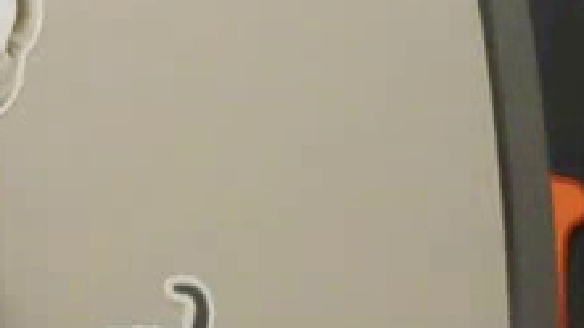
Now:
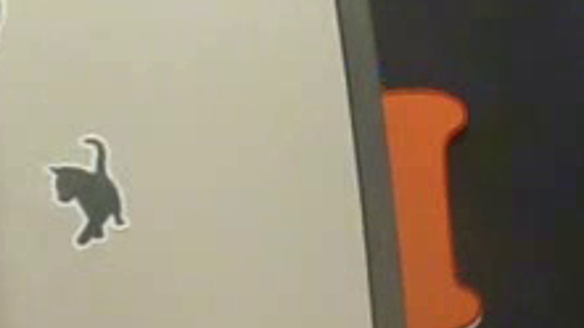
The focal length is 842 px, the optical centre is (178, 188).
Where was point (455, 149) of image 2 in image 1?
[577, 243]
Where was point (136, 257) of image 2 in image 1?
out of view
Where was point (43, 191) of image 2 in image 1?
out of view
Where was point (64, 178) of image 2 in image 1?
out of view
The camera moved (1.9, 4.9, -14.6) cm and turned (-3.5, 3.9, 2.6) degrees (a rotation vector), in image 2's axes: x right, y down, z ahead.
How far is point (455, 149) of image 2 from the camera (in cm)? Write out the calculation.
Same point in image 1: (577, 243)
Lens distortion: too large to triangulate
Depth ≈ 94.5 cm
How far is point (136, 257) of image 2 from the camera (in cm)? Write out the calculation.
Same point in image 1: out of view, so can't triangulate
Depth ≈ 41.1 cm
